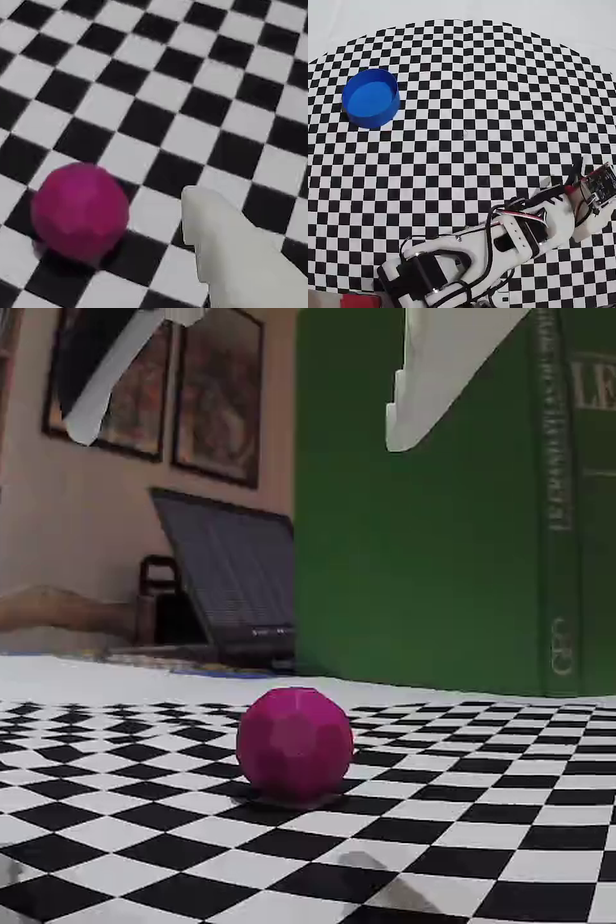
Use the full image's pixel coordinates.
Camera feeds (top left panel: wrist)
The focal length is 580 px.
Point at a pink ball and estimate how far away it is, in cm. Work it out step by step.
Position in the image: (79, 212)
Edges: (43, 184), (118, 242)
Size in the image = √((118 − 43)² + (242 − 184)²) = 95 px
Real size ≈ 3.2 cm
Distance from the camera = focal length × real size ÷ size in the image = 580 × 3.2 ÷ 95 = 19.5 cm
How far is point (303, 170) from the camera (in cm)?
23.1
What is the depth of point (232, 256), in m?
0.094
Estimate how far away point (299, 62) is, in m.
0.274
